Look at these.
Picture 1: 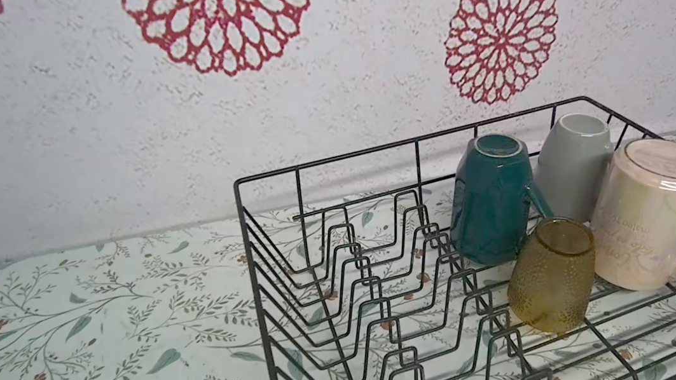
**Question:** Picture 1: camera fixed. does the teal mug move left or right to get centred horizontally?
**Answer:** left

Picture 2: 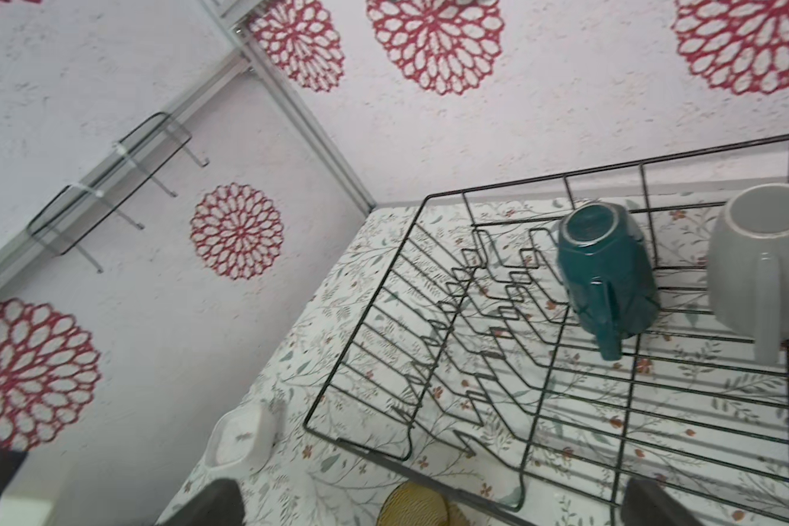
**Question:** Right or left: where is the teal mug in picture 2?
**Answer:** right

